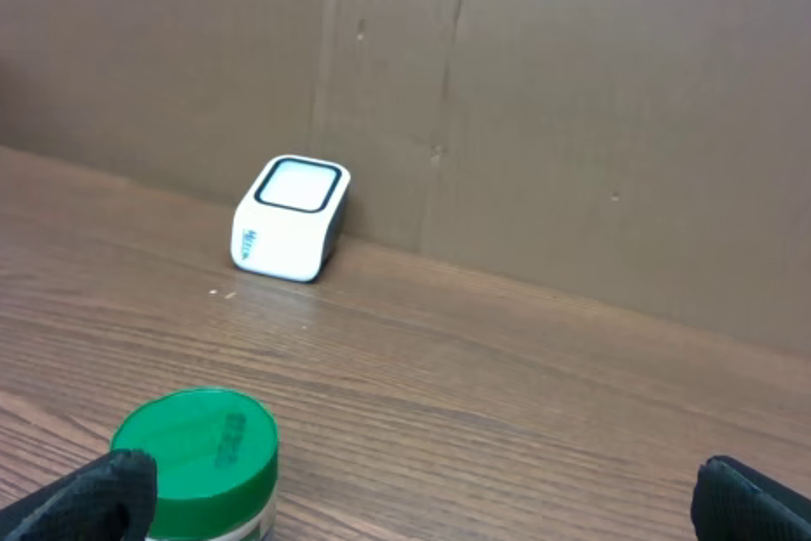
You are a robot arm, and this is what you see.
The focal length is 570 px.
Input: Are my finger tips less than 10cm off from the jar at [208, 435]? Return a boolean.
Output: False
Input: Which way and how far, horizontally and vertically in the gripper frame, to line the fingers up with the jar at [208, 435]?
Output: 9.2cm to the left / 8.8cm down
